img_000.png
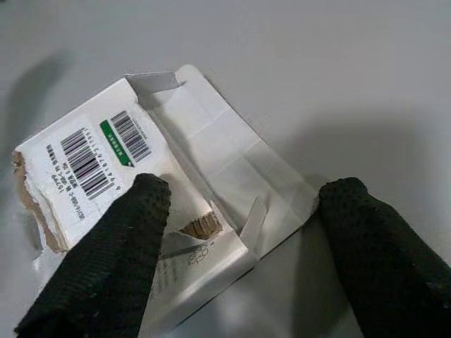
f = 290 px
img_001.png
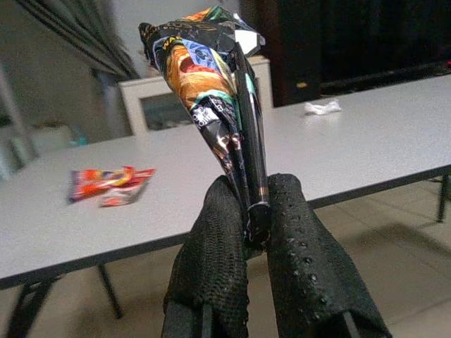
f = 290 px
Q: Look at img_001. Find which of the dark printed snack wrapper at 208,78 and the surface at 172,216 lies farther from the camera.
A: The surface at 172,216 is deeper.
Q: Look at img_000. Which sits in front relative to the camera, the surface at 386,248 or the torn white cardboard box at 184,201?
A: The surface at 386,248, it seems.
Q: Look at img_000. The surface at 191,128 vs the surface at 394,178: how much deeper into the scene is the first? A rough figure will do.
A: Something like 3 cm.
